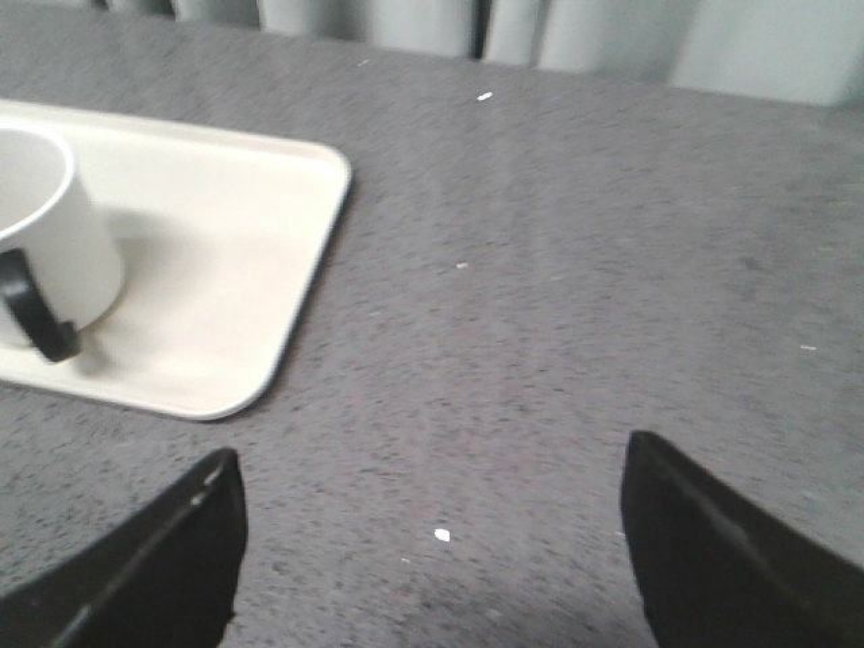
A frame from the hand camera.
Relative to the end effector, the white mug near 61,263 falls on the left.
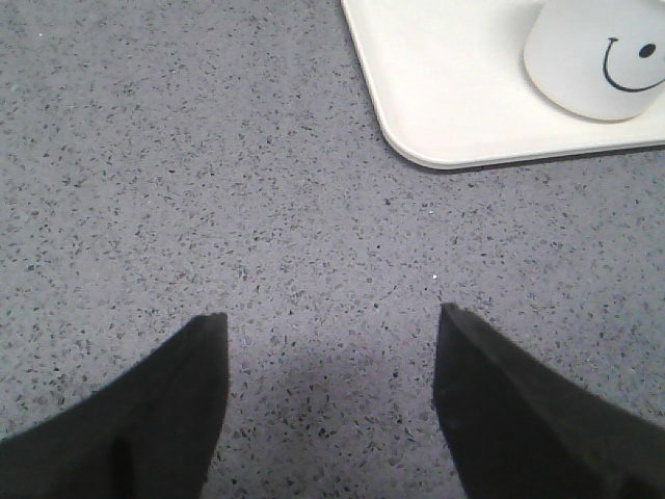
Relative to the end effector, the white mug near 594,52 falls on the right.
